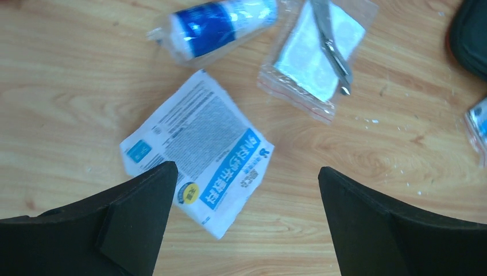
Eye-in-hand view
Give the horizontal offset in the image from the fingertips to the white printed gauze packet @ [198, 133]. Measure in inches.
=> 1.6 inches to the left
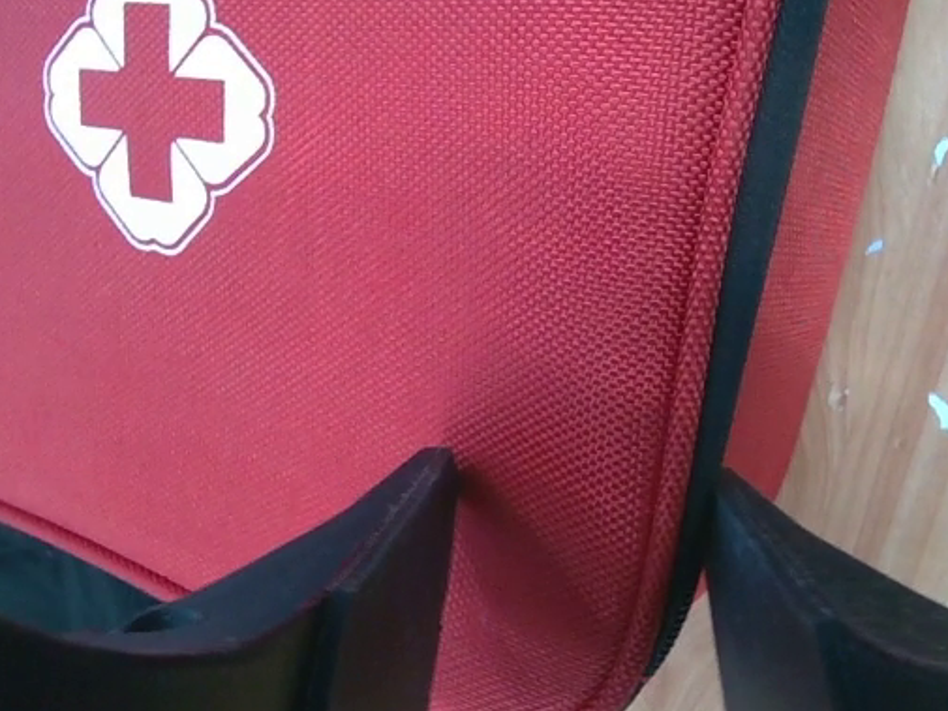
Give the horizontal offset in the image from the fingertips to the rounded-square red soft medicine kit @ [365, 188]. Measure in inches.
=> 1.5 inches to the left
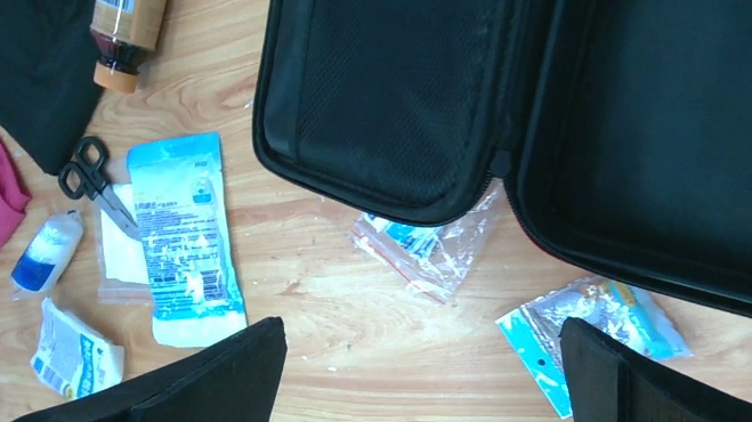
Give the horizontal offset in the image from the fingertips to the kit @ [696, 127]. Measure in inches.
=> 5.9 inches to the right
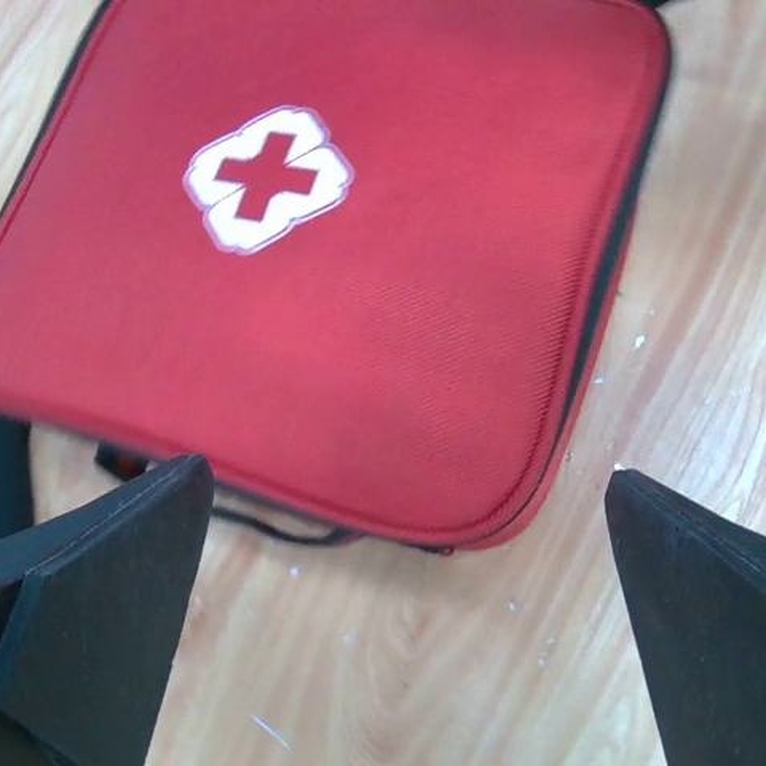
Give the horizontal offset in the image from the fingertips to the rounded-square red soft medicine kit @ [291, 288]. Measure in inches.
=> 1.7 inches to the left
